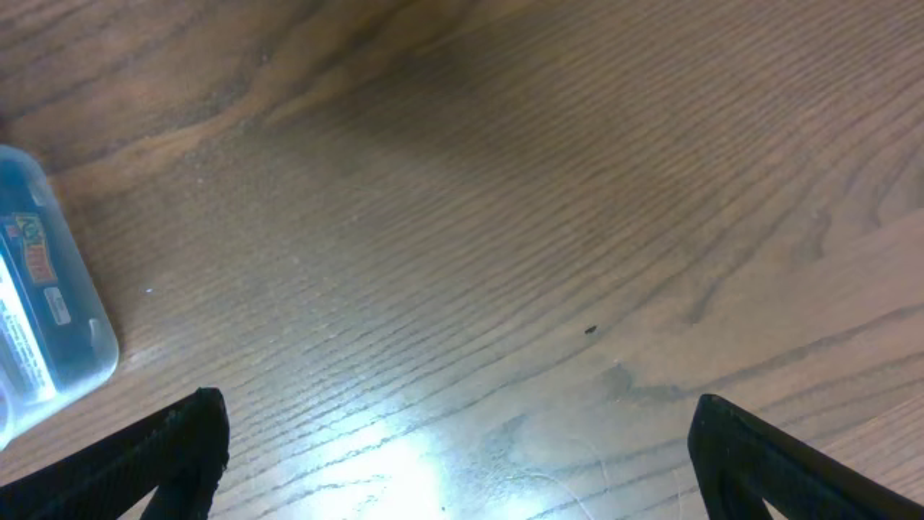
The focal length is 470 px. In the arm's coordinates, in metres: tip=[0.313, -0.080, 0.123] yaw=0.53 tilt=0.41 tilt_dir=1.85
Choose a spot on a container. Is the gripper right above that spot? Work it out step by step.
Container: pixel (59, 347)
Spot straight below the gripper: (429, 321)
Gap right in the picture ≈ -0.149 m
Gap up in the picture ≈ -0.004 m
Picture right, in the arm's axes = (cos(yaw), sin(yaw)) = (cos(0.53), sin(0.53)) = (0.863, 0.506)
Picture up, in the arm's axes = (-sin(yaw), cos(yaw)) = (-0.506, 0.863)
Move = gap right × picture right + gap up × picture up = -0.149 × (0.863, 0.506) + (-0.004) × (-0.506, 0.863) = (-0.127, -0.079) m
Target = tip + move = (0.313, -0.080) + (-0.127, -0.079) = (0.186, -0.159) m
Length of the move = √((-0.127)² + (-0.079)²) = 0.150 m
Lined up (within 0.02 m)? 0.150 ≥ 0.02, so no
